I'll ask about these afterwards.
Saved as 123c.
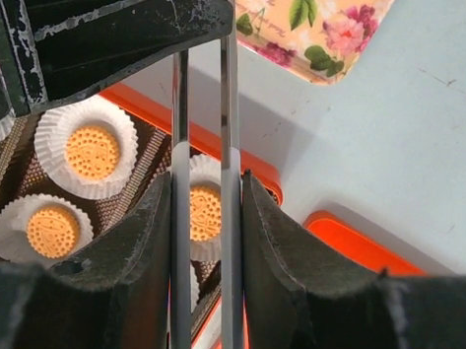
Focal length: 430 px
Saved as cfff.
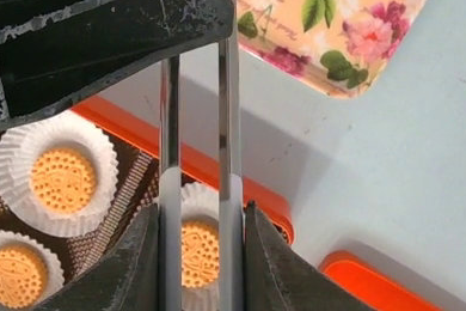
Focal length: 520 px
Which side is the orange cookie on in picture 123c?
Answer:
Left
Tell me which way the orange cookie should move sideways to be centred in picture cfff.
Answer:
Right
